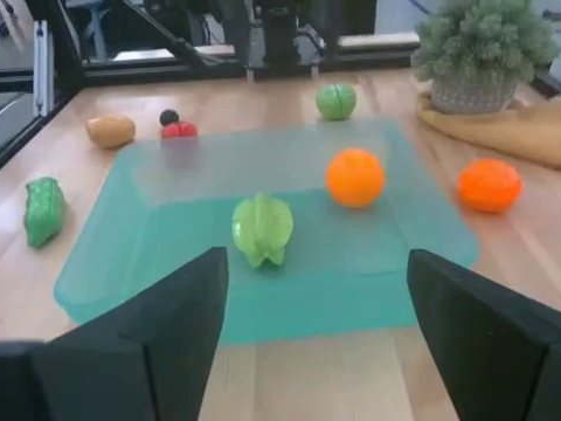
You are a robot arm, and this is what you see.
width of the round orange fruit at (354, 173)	52 mm
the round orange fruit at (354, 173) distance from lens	334 mm
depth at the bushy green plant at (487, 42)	381 mm
